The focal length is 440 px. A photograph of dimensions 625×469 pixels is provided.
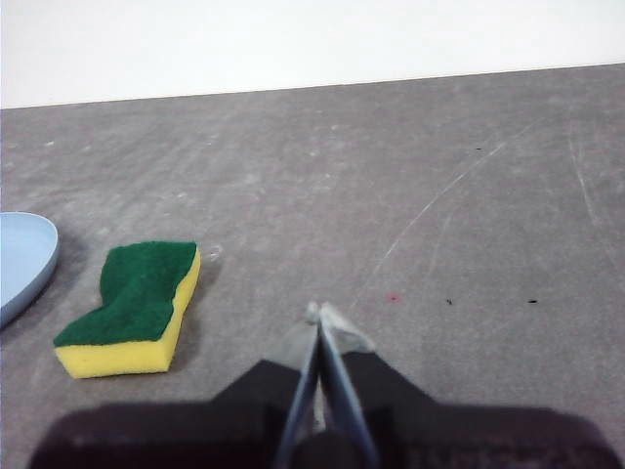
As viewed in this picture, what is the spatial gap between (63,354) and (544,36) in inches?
29.65

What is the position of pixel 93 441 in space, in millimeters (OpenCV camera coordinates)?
(-27, 25, 52)

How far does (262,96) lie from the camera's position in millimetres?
752

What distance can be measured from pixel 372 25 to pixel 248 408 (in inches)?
29.32

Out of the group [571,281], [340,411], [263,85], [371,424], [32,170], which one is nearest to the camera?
[371,424]

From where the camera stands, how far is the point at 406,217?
1.286 feet

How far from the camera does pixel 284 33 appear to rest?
72.9 centimetres

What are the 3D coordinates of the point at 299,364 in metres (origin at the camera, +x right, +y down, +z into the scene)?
(-0.004, 0.028, 0.094)

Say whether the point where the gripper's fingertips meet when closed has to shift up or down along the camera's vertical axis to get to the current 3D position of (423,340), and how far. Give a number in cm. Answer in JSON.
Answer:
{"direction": "down", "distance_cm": 4.1}

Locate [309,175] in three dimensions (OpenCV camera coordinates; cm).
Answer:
(-1.2, -6.3, 48.2)

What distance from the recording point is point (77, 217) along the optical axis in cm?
45.7

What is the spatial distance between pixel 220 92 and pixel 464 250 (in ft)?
1.973

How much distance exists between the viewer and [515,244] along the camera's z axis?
0.343 meters

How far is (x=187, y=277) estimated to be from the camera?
12.61 inches

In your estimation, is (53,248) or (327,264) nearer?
(327,264)

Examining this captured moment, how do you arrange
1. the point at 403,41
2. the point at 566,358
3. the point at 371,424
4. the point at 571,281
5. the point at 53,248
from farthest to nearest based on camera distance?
the point at 403,41 > the point at 53,248 > the point at 571,281 > the point at 566,358 > the point at 371,424

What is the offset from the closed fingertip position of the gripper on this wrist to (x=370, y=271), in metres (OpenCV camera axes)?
(0.039, 0.003, 0.203)

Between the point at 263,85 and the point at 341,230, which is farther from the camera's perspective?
the point at 263,85

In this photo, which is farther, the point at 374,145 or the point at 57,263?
the point at 374,145

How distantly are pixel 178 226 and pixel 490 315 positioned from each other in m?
0.288

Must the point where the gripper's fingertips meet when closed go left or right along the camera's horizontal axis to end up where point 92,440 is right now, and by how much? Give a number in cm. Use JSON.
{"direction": "left", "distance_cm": 2.7}

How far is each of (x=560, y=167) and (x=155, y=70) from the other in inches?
26.59

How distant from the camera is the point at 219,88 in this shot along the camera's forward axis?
79.3 cm

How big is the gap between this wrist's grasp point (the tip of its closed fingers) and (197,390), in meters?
0.163

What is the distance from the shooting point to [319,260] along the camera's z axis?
0.355 m

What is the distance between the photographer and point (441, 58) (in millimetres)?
719

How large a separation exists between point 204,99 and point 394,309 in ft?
1.991
